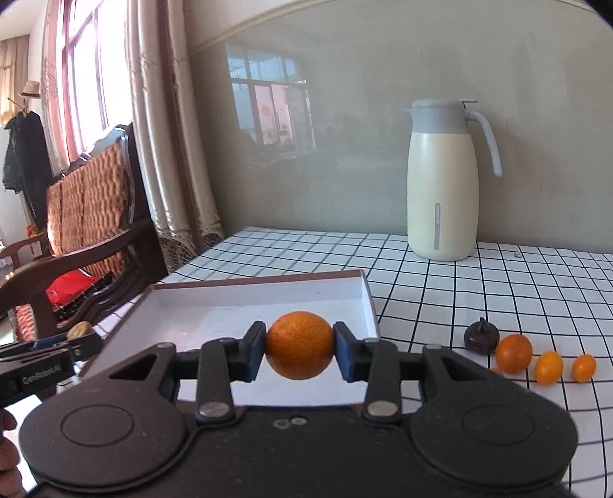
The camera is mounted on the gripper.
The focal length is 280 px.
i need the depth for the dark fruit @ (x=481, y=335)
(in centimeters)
25.4 centimeters
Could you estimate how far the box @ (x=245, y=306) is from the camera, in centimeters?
41.1 centimeters
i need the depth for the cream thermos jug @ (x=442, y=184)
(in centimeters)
39.9 centimeters
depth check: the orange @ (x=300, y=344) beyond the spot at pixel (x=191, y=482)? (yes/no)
Yes
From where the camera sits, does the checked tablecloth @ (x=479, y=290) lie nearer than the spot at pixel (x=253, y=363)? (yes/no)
No
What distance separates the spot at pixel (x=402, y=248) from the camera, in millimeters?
519 millimeters
